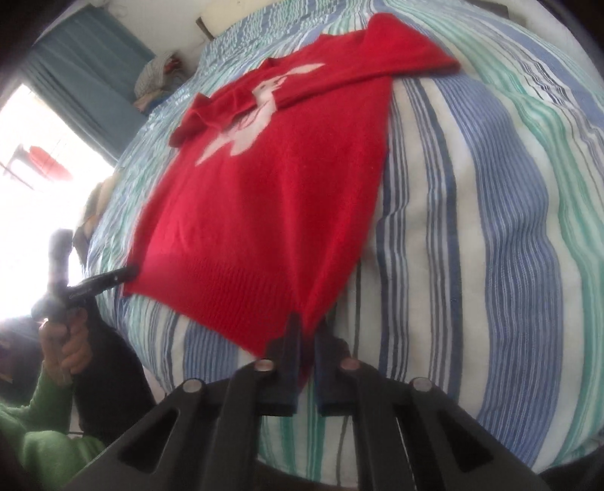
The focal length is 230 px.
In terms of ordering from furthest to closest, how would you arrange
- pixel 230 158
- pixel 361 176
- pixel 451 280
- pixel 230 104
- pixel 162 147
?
pixel 162 147
pixel 230 104
pixel 230 158
pixel 361 176
pixel 451 280

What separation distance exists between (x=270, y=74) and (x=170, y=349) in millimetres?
422

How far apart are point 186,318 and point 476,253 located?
0.681ft

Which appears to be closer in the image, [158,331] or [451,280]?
[451,280]

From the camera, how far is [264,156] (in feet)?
0.595

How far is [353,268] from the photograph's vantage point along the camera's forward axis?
12.3 cm

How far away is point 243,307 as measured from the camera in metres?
0.142

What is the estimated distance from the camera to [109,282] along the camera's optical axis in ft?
0.683

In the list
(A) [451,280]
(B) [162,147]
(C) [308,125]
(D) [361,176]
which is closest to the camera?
(A) [451,280]

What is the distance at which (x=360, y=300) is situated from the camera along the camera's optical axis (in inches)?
4.72

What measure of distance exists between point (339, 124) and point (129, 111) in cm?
220.8

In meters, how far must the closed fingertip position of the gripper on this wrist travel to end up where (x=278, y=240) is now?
0.054

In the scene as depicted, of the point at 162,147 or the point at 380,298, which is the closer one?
the point at 380,298

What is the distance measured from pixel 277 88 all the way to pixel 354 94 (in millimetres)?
139

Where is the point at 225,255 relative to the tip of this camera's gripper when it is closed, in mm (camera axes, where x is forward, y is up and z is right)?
(33, 40, -57)

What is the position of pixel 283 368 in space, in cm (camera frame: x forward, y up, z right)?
(7.8, -4.0, -0.7)

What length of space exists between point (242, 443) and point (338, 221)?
115 millimetres

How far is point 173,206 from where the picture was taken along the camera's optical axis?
24.2 cm

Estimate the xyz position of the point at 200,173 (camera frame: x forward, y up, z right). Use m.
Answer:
(0.240, 0.102, -0.121)

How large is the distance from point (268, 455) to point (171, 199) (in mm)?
292

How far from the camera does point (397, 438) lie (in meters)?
0.044

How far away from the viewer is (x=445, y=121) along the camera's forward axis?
128mm

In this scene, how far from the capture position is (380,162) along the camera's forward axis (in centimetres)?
13.4

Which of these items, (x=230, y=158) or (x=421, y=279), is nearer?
(x=421, y=279)

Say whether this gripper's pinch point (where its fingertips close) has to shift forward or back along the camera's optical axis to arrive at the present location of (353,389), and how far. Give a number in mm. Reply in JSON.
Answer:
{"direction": "back", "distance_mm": 61}

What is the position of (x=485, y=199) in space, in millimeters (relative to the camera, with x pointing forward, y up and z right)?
(97, 34, 103)

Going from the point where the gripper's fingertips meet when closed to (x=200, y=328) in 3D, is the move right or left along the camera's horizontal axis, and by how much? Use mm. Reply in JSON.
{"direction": "left", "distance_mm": 81}
